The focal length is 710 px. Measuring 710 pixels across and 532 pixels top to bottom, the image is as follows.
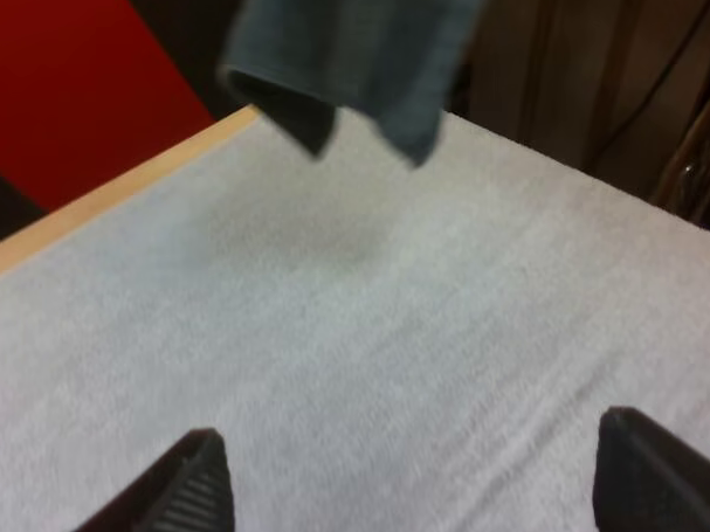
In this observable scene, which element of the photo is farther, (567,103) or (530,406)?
(567,103)

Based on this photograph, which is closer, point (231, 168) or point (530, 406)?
point (530, 406)

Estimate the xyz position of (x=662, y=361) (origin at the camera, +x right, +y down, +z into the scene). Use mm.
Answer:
(241, 75, 555)

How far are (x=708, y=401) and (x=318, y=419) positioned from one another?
0.29 metres

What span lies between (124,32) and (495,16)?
0.73 meters

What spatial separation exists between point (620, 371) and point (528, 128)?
1.05 m

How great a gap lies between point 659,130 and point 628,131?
7.2 centimetres

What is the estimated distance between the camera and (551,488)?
49.0 cm

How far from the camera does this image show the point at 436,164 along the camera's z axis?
2.451 ft

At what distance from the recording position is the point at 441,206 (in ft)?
2.30

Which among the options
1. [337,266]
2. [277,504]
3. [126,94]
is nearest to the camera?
[277,504]

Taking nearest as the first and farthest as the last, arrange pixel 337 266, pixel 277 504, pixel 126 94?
1. pixel 277 504
2. pixel 337 266
3. pixel 126 94

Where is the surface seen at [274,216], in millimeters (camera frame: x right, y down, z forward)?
(-80, -49, 708)

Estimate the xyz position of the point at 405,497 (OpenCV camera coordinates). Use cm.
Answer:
(3.5, 16.2, 49.5)

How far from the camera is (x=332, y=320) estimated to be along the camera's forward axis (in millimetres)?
611

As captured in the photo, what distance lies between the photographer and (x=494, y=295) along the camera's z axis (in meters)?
0.62

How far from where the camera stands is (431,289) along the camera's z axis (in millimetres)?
627

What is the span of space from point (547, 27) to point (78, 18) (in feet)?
2.63

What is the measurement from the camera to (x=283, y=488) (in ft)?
1.67

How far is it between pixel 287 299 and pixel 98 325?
6.47 inches

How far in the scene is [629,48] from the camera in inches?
46.59

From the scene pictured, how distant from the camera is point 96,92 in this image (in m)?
1.05
